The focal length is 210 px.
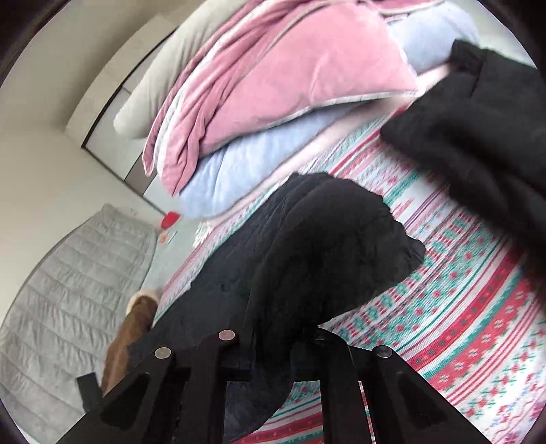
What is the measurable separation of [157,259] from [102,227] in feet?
1.760

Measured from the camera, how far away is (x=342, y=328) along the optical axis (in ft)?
0.635

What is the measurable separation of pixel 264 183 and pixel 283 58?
0.991ft

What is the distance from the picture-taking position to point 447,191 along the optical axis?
7.15 inches

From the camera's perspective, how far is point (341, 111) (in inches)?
13.42

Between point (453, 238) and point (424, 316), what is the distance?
83 mm

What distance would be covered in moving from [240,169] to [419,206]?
39.6cm

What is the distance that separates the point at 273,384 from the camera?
0.307 ft

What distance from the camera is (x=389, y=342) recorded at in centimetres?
15.2

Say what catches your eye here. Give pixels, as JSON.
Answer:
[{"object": "grey quilted mat", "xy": [68, 290]}, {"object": "bed cover", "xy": [477, 307]}]

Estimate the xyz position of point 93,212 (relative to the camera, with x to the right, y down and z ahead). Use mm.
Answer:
(-1438, -203, 1219)

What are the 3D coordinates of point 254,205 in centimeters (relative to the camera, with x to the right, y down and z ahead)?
(-5.2, -8.4, 54.0)

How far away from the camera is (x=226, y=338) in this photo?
0.260 ft

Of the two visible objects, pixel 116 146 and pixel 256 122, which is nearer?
pixel 256 122

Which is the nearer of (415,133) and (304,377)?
(304,377)

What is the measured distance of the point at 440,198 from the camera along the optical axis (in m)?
0.186

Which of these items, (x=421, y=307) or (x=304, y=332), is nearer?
(x=304, y=332)

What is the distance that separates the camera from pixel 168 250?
1.060 metres
